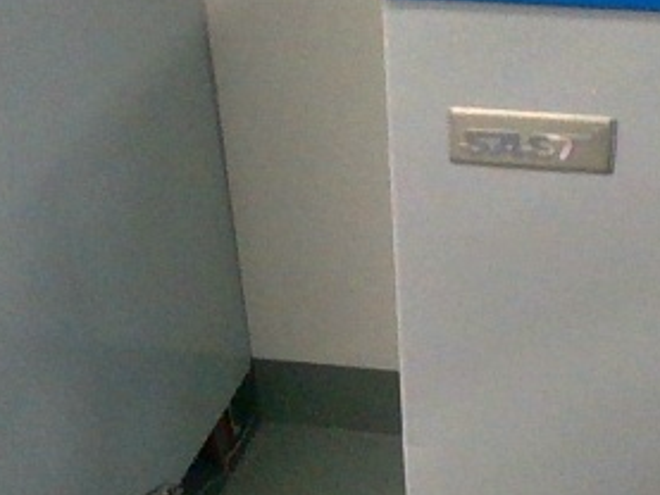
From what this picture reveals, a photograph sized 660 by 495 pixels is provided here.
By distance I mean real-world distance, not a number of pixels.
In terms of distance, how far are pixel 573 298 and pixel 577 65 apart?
111 mm

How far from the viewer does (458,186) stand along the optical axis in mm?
428

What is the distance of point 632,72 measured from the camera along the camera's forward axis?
378 millimetres

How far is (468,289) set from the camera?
0.450 meters

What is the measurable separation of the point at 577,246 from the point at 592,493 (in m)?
0.147

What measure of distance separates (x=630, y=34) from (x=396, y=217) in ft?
0.443

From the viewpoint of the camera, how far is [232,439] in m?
1.254

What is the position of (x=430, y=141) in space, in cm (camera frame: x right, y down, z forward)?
(4.5, -4.6, 42.3)

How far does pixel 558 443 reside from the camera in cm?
47.4

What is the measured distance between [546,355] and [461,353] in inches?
1.69

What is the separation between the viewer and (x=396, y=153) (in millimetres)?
431

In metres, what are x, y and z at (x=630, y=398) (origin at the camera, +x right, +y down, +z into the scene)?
(0.147, 0.074, 0.447)

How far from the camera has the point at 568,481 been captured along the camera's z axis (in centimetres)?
48.3

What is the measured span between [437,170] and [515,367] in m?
0.108

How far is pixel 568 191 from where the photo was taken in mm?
411

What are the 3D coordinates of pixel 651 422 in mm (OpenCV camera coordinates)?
(159, 86, 450)

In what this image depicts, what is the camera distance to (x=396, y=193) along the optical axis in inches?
17.33
